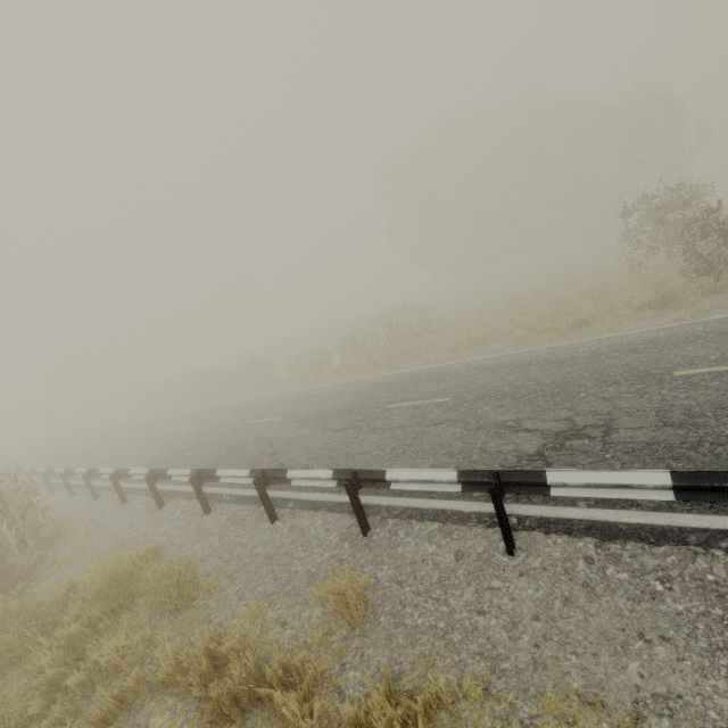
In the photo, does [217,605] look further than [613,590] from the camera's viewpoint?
Yes

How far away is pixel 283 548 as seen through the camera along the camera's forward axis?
18.3 feet

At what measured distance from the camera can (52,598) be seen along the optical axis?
5781 mm

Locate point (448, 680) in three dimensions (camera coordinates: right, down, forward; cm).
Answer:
(69, 257, 296)

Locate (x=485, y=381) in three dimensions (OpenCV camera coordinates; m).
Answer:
(3.00, 0.44, 9.00)

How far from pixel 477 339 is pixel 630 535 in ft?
34.9

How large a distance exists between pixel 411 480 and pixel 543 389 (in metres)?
4.12

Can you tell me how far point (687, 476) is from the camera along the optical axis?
3.21 m

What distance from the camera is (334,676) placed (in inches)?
129

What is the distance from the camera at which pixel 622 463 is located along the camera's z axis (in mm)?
4605

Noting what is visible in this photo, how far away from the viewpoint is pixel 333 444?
27.4ft

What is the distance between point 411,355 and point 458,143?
3150 cm

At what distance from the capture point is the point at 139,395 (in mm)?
30031

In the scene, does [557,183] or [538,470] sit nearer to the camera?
[538,470]

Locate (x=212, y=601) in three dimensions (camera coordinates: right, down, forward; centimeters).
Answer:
(-207, 324, 497)

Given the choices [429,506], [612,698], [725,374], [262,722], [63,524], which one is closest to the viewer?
[612,698]

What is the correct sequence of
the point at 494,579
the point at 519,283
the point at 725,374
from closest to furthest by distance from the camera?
the point at 494,579 < the point at 725,374 < the point at 519,283

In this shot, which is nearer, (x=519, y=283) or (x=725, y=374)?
(x=725, y=374)

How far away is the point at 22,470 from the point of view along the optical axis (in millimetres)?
15422

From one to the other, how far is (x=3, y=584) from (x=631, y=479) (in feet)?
35.1
